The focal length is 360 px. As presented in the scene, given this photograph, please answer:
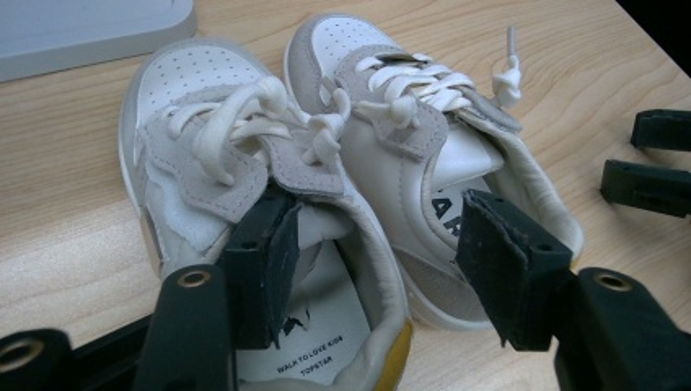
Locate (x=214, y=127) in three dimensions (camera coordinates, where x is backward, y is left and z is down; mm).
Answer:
(-80, 30, -15)

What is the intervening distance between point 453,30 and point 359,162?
171 millimetres

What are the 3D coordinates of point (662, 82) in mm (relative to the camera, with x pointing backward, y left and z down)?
(-271, -244, -88)

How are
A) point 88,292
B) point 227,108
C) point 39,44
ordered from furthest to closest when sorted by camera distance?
1. point 39,44
2. point 88,292
3. point 227,108

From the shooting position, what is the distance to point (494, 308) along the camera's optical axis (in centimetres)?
8.0

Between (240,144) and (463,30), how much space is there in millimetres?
208

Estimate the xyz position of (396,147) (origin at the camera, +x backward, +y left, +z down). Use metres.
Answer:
(-0.112, -0.016, -0.015)

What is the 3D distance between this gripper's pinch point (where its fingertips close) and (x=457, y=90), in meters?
0.055

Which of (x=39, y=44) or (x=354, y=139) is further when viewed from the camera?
(x=39, y=44)

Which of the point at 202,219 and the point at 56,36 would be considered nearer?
the point at 202,219

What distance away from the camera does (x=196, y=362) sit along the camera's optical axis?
4.8cm

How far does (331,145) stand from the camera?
89 millimetres

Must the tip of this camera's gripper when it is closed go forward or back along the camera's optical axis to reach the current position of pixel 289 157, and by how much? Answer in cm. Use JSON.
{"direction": "back", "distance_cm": 2.8}

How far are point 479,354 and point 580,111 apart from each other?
179 millimetres

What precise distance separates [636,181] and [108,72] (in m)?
0.275

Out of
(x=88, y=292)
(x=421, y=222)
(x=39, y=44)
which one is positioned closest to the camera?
(x=421, y=222)

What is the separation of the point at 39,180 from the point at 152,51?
0.080m

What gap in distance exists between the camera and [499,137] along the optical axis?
0.126 meters

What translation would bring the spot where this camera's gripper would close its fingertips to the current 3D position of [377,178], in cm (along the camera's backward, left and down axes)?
(-0.3, -0.1, -1.3)

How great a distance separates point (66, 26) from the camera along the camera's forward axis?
0.163 meters

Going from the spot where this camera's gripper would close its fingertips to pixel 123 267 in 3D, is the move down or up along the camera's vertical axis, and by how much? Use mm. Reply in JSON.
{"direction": "down", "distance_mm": 21}

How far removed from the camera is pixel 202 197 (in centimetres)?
8.7

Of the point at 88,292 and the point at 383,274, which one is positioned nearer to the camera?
the point at 383,274

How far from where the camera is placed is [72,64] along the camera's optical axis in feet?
0.538

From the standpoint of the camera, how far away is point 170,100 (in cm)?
12.3

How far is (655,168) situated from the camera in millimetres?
185

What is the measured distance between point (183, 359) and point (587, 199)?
0.743 ft
